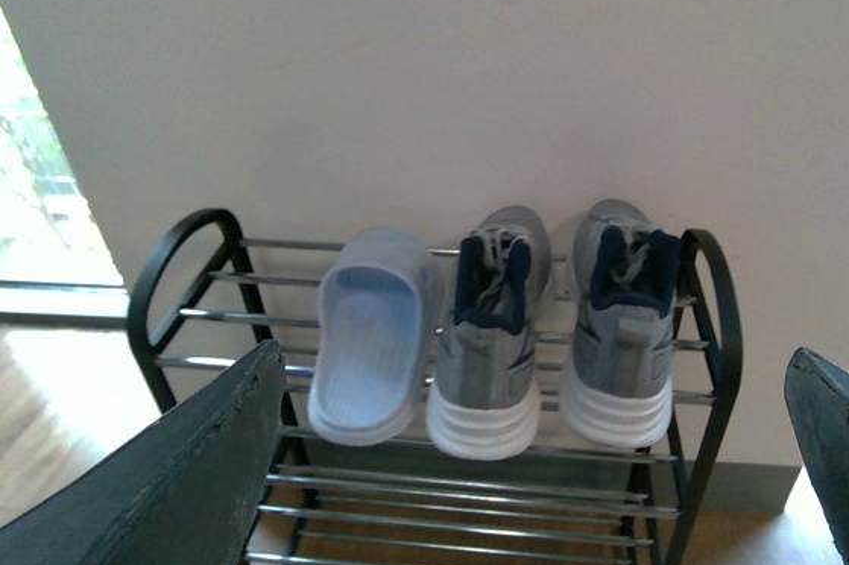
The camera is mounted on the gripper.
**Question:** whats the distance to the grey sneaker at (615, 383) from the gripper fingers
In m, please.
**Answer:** 0.347 m.

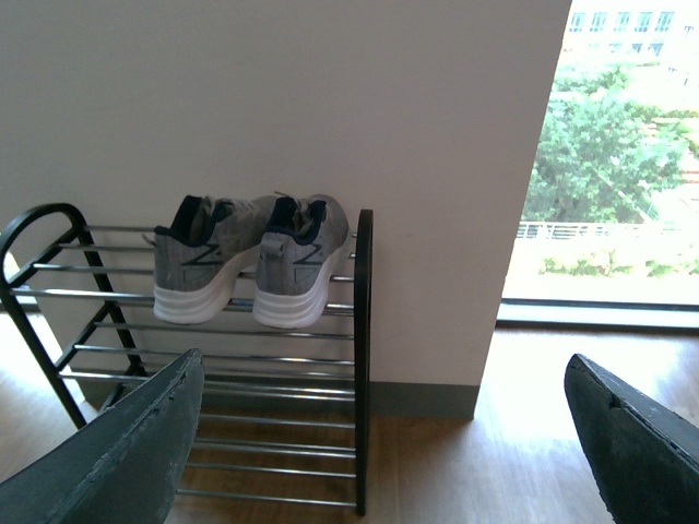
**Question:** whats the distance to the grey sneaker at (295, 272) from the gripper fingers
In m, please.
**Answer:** 0.352 m.

